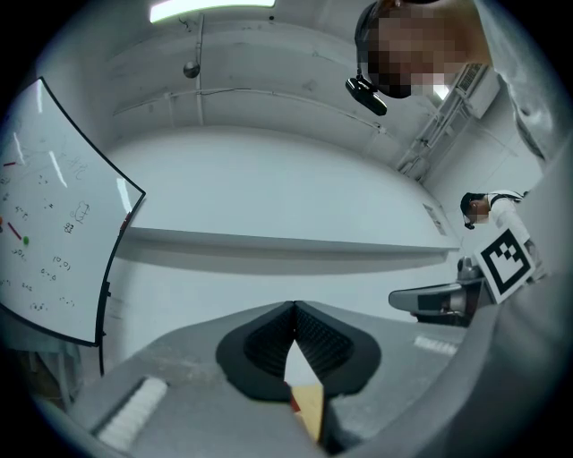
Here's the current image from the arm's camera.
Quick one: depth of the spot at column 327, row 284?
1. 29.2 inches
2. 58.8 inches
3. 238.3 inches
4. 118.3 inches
1.
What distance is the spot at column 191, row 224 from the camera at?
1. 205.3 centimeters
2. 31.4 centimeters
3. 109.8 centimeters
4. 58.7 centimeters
4.
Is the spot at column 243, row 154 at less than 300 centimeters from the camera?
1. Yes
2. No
1.
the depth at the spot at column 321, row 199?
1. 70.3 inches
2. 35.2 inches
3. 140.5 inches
2.
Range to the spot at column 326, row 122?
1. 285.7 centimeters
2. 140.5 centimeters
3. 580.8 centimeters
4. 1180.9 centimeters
2.
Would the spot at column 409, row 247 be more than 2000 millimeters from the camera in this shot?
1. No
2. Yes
1.
